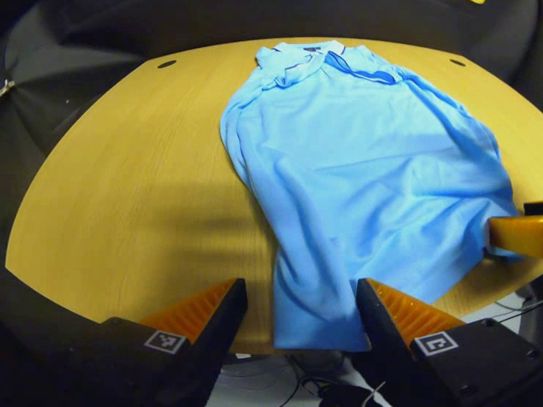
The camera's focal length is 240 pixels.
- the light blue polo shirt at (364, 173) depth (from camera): 0.192 m.
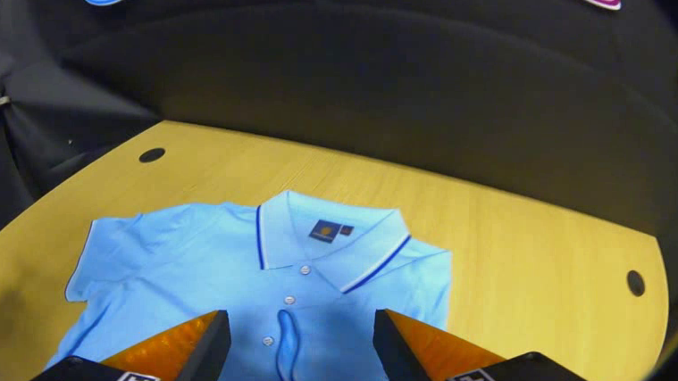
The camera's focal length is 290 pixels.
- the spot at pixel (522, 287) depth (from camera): 0.259 m.
